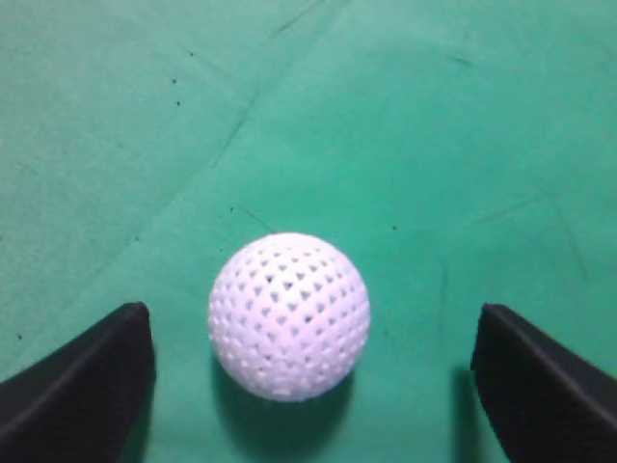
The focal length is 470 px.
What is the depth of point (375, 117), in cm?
15.0
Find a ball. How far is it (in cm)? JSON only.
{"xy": [290, 314], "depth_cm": 10.0}
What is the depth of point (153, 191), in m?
0.140
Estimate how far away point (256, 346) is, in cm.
10.1
